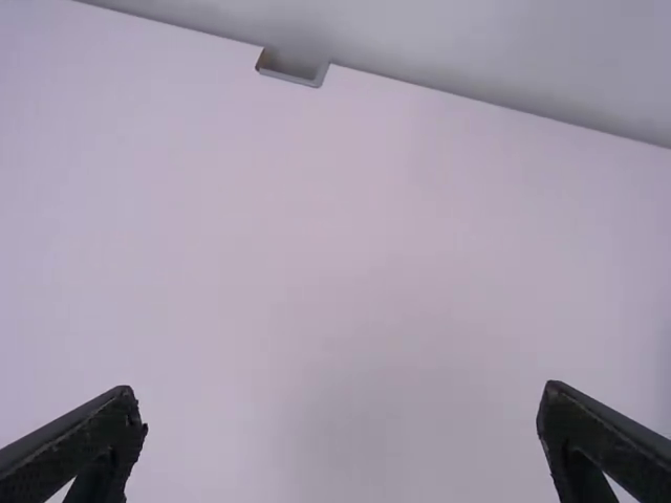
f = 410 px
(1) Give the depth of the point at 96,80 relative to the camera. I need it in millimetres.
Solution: 372mm
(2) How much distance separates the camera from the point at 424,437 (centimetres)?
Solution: 28.2cm
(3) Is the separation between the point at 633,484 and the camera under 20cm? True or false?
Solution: true
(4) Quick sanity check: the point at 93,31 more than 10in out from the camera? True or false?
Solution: true
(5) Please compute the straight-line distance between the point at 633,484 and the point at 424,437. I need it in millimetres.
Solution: 235mm
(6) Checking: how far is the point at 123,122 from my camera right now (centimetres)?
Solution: 35.8cm
